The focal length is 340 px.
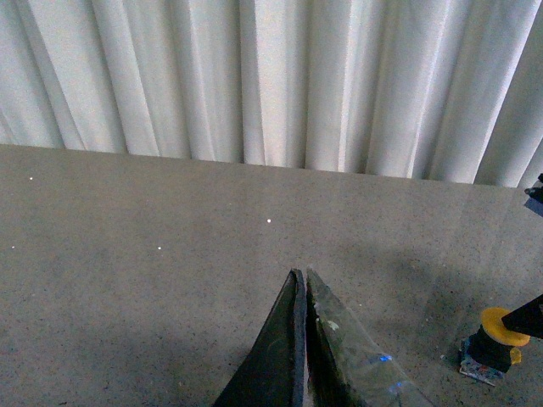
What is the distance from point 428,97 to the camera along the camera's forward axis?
0.590m

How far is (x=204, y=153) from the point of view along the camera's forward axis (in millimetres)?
718

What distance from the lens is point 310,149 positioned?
67.9 cm

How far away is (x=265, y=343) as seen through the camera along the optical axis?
0.222ft

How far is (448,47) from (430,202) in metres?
0.257

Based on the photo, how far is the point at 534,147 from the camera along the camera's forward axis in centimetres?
59.1

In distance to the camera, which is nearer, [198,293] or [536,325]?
[536,325]

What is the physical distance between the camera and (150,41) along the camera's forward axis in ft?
1.979

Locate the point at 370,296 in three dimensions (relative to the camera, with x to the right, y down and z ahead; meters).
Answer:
(0.120, 0.106, 0.408)

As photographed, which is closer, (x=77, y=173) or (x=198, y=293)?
(x=198, y=293)

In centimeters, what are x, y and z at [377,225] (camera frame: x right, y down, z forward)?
(16.8, 2.6, 53.8)

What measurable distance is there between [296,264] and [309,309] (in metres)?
0.384

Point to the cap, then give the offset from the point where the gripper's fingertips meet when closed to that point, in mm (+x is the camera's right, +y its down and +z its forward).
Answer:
(496, 320), offset (189, 78, 193)

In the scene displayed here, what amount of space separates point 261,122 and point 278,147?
69 millimetres

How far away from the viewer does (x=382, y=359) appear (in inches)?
2.54

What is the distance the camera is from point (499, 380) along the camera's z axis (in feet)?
1.025

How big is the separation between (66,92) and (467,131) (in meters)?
0.761

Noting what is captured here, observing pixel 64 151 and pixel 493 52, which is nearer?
pixel 493 52
